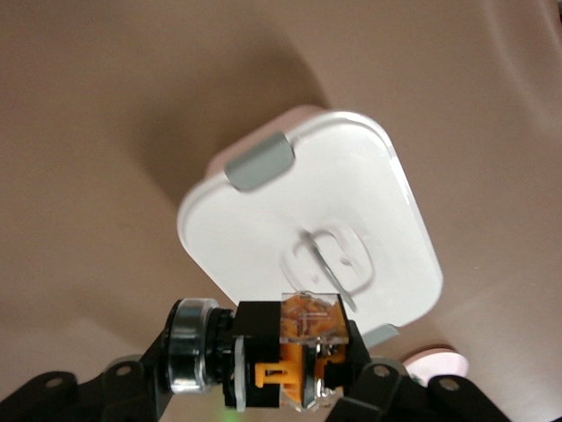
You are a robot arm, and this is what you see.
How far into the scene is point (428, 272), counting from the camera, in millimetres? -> Point (428, 272) sits about 434 mm away.
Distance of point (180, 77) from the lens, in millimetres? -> Point (180, 77) sits about 415 mm away.
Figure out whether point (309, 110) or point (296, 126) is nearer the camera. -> point (296, 126)
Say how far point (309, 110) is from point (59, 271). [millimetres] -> I get 444 mm.
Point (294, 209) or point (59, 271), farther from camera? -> That's point (59, 271).
